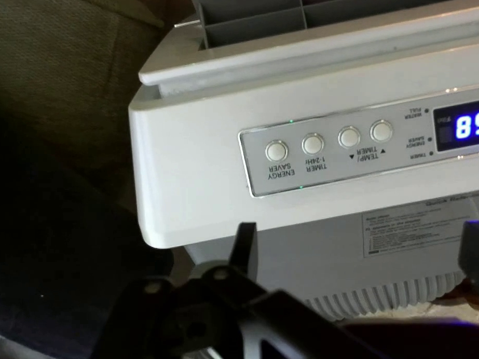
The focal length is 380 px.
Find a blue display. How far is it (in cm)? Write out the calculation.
Position in the image: (464, 120)
Endpoints: (460, 104), (468, 146)
Span in the image = √((468 − 460)² + (146 − 104)²) = 43 px
True span ≈ 2.9 cm
Depth = focal length × true span / span in the image = 380 × 2.9 / 43 = 25.6 cm
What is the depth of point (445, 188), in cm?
27.2
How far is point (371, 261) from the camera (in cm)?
34.5
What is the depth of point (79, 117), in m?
0.394
